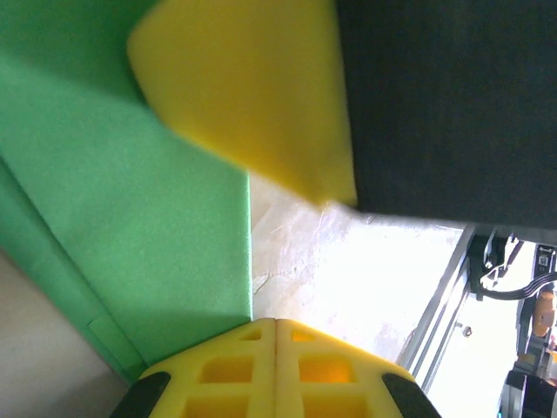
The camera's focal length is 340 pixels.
[INFO] shift to point the jaws at the green sheet at pixel (124,221): left by 1.0 inches, up by 1.8 inches
